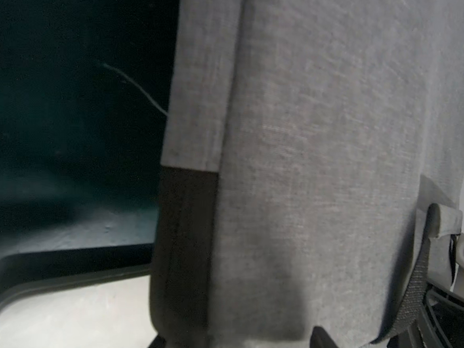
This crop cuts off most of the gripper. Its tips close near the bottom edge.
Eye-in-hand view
Input: Estimate the sideways and vertical offset of the bag near (337,151) from the gripper's line of sight. Give it in centimetres. A rough figure will do. Write numbers in words.
Output: right three centimetres; up six centimetres
